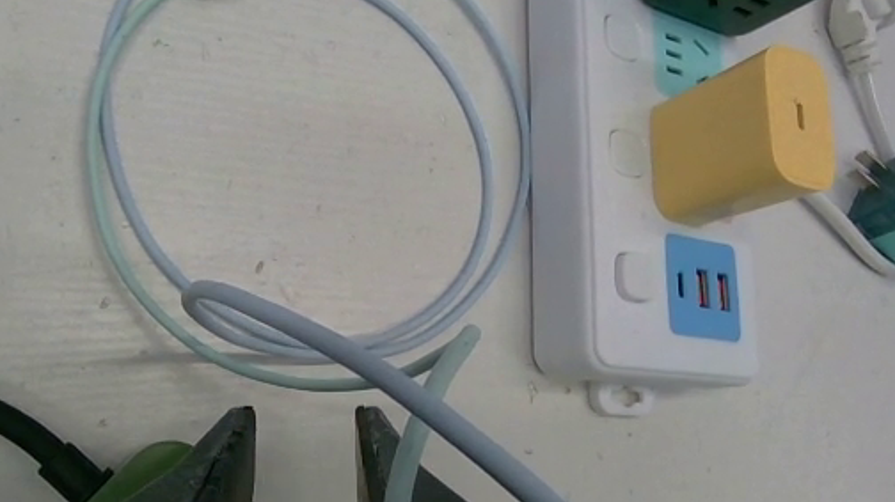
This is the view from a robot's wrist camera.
required lateral move for the white power strip: Right.
the yellow adapter side-to-side offset: Right by 0.12 meters.
fingertips to the yellow adapter along approach axis: 0.08 meters.
